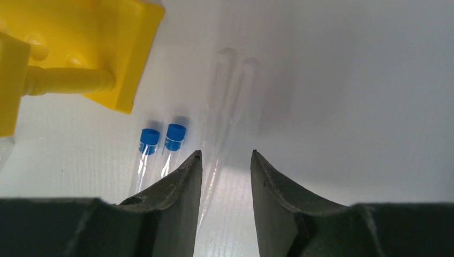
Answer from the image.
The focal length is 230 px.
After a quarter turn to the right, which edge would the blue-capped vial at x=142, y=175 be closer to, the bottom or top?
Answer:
top
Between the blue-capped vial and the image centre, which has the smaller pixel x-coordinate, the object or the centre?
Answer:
the object
